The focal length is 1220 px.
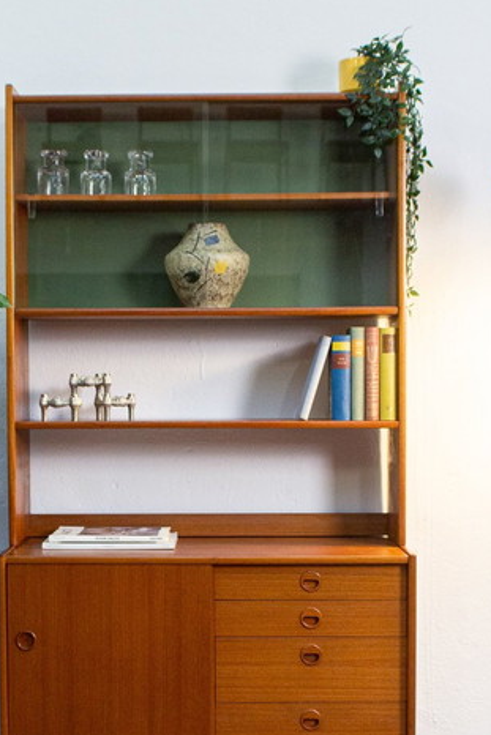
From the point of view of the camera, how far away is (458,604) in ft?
12.2

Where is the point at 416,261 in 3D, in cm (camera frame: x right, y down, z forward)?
(51, -32, 373)

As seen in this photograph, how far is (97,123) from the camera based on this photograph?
3.52 meters

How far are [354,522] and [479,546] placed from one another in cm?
39

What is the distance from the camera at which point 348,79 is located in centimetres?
355

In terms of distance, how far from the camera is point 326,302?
355 centimetres

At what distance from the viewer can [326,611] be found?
322 cm

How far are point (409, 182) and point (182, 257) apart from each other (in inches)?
27.1

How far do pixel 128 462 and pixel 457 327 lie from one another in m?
1.08

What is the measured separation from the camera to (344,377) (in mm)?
3483

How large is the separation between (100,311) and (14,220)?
13.8 inches

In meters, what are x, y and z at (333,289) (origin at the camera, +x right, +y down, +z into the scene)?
(0.25, -0.22, 3.55)

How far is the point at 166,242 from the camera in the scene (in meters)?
3.55

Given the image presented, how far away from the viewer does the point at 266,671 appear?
3213 millimetres

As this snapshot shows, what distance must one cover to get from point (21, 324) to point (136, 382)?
39cm

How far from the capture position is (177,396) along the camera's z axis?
3.71 metres

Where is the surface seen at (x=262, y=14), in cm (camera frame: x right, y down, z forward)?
(5, -106, 374)

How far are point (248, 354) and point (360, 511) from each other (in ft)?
1.93
